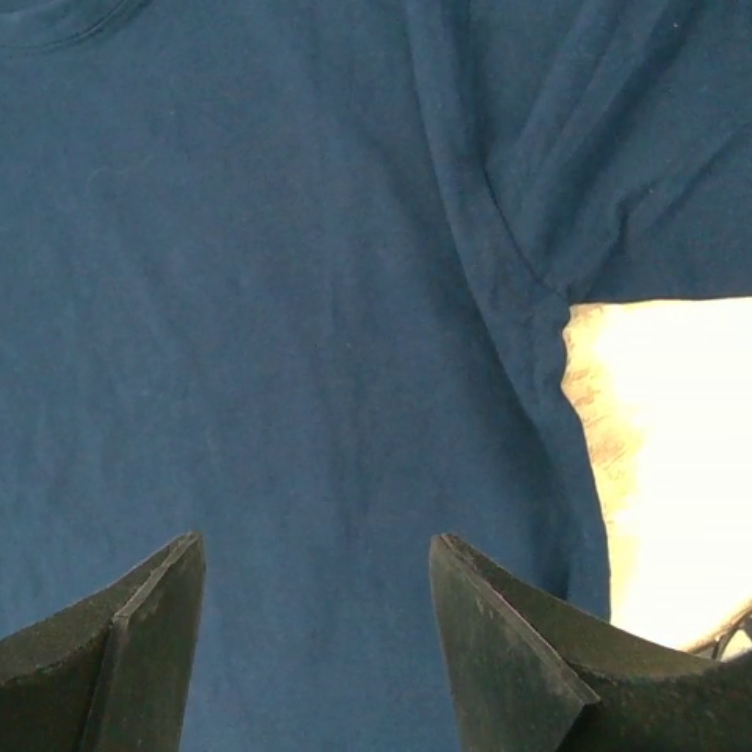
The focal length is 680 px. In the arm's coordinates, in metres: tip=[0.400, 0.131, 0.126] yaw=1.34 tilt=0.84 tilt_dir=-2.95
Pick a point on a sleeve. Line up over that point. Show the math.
Sleeve: pixel (682, 116)
Going straight down, the gripper lands at: (443, 485)
Error right in the picture ≈ 0.079 m
Error up in the picture ≈ 0.119 m
Picture right, in the arm's axes = (cos(yaw), sin(yaw)) = (cos(1.34), sin(1.34)) = (0.229, 0.973)
Picture up, in the arm's axes = (-sin(yaw), cos(yaw)) = (-0.973, 0.229)
Move = error right × picture right + error up × picture up = 0.079 × (0.229, 0.973) + 0.119 × (-0.973, 0.229) = (-0.098, 0.104) m
Goal = tip + move = (0.400, 0.131) + (-0.098, 0.104) = (0.302, 0.235) m
Distance to move = √((-0.098)² + 0.104²) = 0.143 m
Lined up to begin with (within 0.02 m)? 0.143 ≥ 0.02, so no
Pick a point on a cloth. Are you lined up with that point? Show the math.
Cloth: pixel (146, 257)
Going straight down, the gripper lands at: (443, 485)
Error right in the picture ≈ -0.127 m
Error up in the picture ≈ 0.092 m
Picture right, in the arm's axes = (cos(yaw), sin(yaw)) = (cos(1.34), sin(1.34)) = (0.229, 0.973)
Picture up, in the arm's axes = (-sin(yaw), cos(yaw)) = (-0.973, 0.229)
Move = error right × picture right + error up × picture up = -0.127 × (0.229, 0.973) + 0.092 × (-0.973, 0.229) = (-0.119, -0.103) m
Goal = tip + move = (0.400, 0.131) + (-0.119, -0.103) = (0.281, 0.028) m
Distance to move = √((-0.119)² + (-0.103)²) = 0.157 m
Lined up (within 0.02 m)? 0.157 ≥ 0.02, so no
